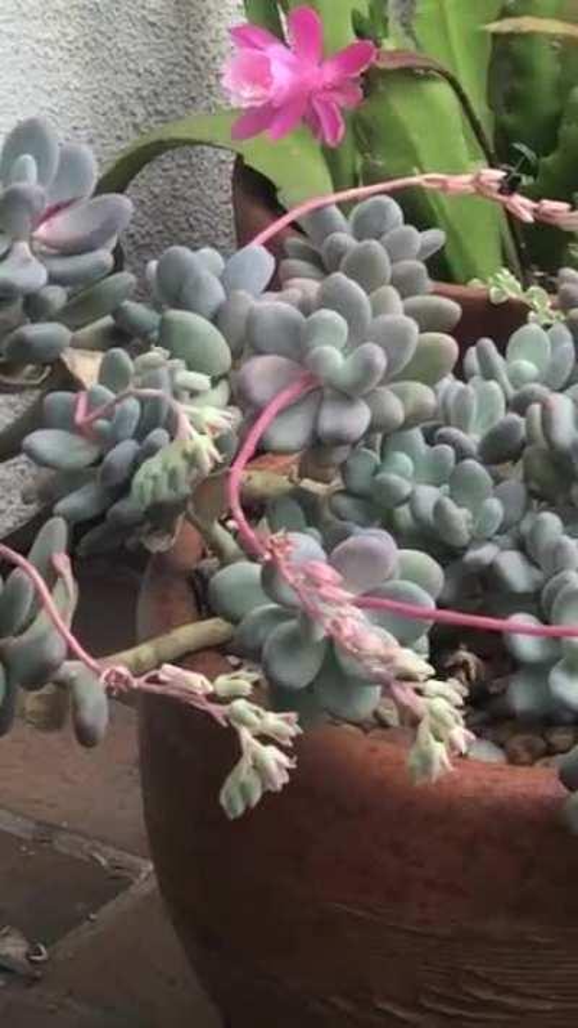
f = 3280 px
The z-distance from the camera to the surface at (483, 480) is 1.62 m.
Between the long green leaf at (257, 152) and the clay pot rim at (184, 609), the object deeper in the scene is the long green leaf.
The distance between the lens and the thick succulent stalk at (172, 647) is 1.60 m.
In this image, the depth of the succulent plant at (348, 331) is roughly 1.55 m.
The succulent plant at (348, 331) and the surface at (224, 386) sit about 0.07 m from each other.
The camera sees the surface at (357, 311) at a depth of 1.55 m.
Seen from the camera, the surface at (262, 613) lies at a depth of 1.50 m.
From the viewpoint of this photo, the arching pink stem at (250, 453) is 1.51 m away.
